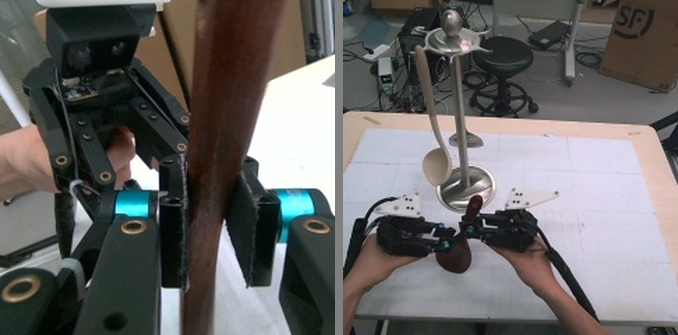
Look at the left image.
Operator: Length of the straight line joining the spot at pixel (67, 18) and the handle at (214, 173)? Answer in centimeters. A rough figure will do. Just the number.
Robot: 11
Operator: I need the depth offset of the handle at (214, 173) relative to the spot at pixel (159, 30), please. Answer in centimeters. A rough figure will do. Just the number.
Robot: -163
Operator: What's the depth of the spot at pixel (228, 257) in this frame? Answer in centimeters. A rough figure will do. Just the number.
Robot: 24
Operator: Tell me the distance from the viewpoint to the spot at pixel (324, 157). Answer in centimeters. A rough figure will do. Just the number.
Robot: 30
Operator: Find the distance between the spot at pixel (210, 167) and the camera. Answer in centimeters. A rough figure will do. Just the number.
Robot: 8
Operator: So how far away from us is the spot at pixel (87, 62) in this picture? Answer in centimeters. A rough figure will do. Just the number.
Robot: 17
